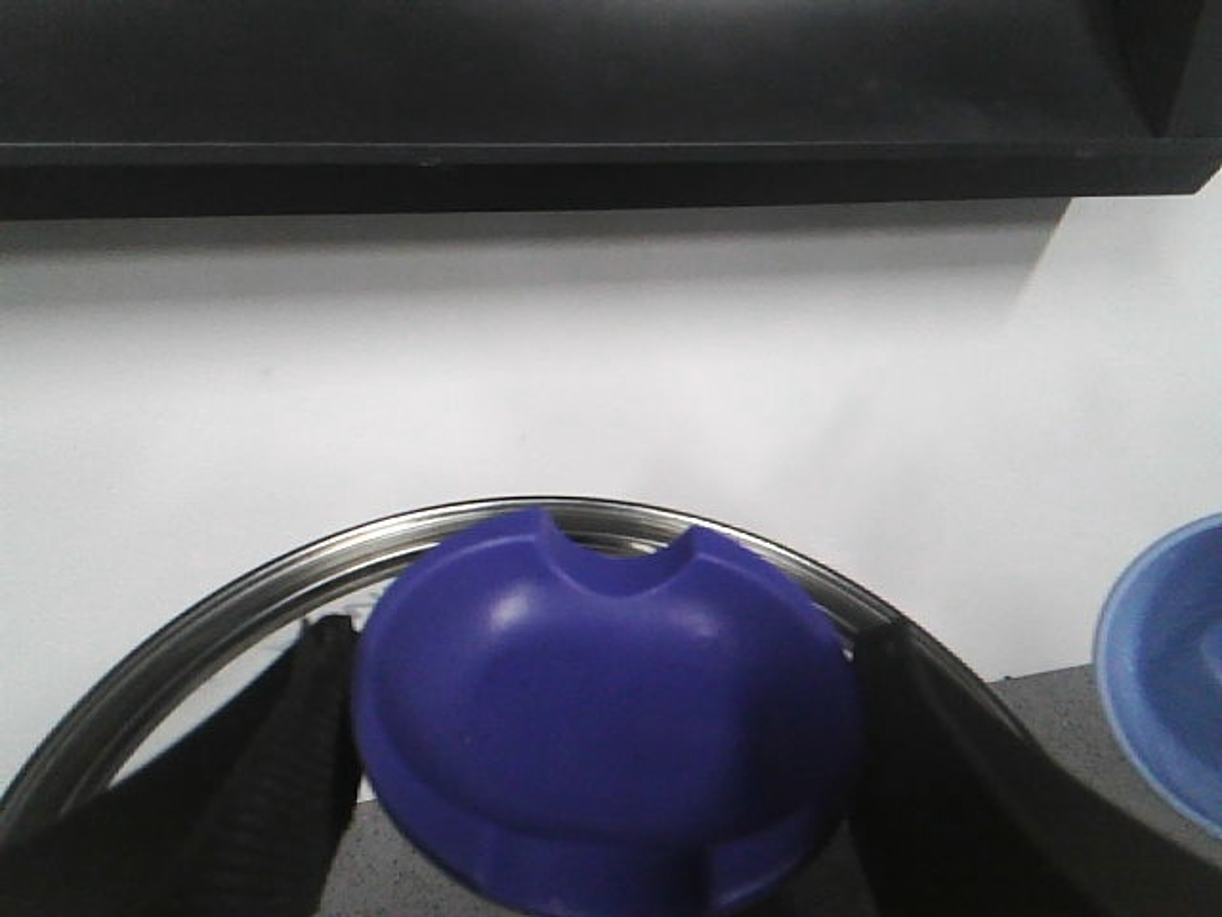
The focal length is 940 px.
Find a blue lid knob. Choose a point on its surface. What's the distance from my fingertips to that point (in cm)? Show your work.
Where the fingertips would meet: at (608, 688), depth ≈ 11.6 cm
Blue lid knob: at (600, 734), depth ≈ 11.7 cm
Ahead = object depth - fingertip depth = 11.7 - 11.6 = 0.1 cm
Right of the fingertips ≈ -0.1 cm
Down from the fingertips ≈ 0.6 cm
Straight-line distance = √(ahead² + right² + down²) = √(0.1² + (-0.1)² + 0.6²) = 0.6 cm
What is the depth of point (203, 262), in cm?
34.3
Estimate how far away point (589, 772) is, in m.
0.112
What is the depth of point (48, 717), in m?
0.395
